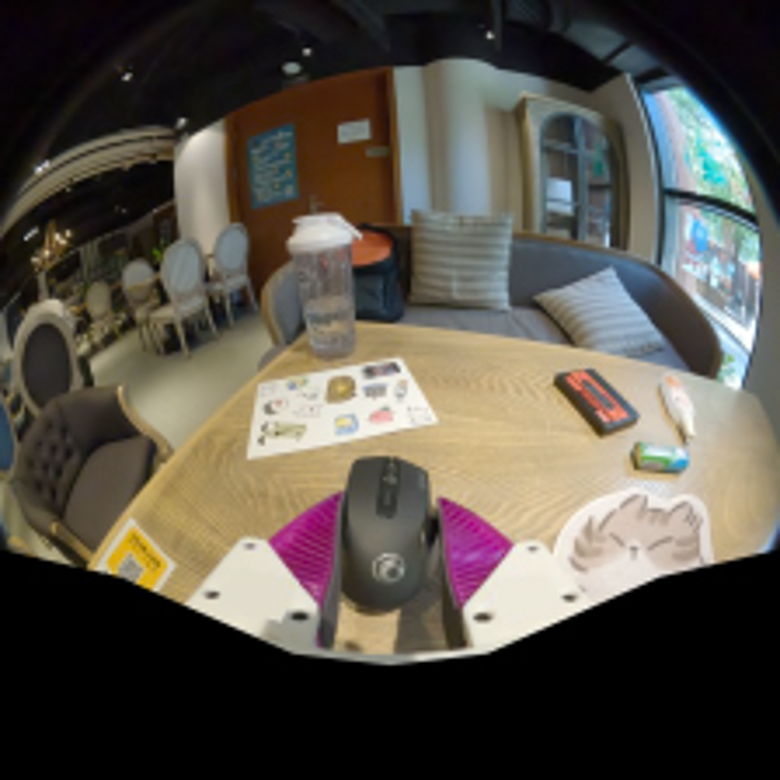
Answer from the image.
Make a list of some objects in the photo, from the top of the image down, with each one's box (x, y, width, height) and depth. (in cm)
- striped pillow: [411, 209, 101, 101]; 117.3 cm
- clear plastic water bottle: [286, 212, 76, 147]; 36.9 cm
- black backpack: [352, 223, 52, 97]; 112.7 cm
- striped pillow: [533, 268, 132, 87]; 93.9 cm
- white sticker sheet: [247, 359, 192, 101]; 38.0 cm
- black and red box: [554, 369, 87, 66]; 33.4 cm

